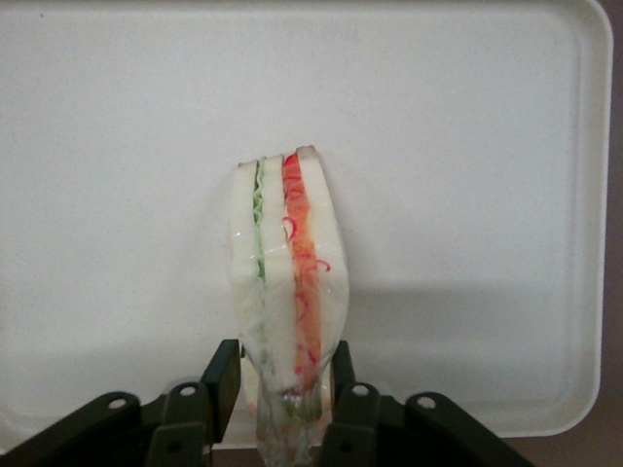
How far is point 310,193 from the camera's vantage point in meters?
0.187

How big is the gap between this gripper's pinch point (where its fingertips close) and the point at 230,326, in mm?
75

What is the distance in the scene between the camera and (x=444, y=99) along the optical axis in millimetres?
223

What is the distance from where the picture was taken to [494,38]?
22.2cm

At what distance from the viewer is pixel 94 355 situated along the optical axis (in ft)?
0.743

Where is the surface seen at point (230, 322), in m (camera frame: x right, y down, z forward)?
(-0.051, 0.051, 0.228)

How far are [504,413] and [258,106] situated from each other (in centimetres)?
24.2

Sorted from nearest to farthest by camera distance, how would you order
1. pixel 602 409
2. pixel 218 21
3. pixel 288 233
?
pixel 288 233, pixel 218 21, pixel 602 409

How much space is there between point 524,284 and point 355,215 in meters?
0.113

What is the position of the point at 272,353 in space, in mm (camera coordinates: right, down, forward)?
(-16, 43, 140)

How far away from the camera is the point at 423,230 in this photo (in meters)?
0.228

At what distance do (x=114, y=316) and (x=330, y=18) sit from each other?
0.714ft

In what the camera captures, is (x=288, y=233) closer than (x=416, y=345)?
Yes

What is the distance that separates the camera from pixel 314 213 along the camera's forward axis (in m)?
0.177

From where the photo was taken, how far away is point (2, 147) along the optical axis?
0.713 feet

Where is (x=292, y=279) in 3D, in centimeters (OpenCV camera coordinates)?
(-0.9, 1.6, 15.2)

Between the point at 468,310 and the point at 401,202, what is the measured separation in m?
0.079

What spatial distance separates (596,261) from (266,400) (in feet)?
0.714

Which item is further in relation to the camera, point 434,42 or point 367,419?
point 434,42

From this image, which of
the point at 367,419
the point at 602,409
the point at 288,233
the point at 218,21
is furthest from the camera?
the point at 602,409

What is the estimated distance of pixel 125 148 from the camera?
21.9 cm

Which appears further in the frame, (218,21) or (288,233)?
(218,21)

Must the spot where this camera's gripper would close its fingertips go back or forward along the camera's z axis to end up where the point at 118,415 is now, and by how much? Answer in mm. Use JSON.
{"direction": "back", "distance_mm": 60}

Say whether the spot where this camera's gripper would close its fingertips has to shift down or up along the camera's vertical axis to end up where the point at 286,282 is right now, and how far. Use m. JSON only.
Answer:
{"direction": "up", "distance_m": 0.035}

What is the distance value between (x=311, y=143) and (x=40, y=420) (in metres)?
0.234

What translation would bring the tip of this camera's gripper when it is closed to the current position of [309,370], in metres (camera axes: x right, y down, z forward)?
(0.010, -0.004, -0.026)

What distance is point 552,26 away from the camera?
0.731 feet
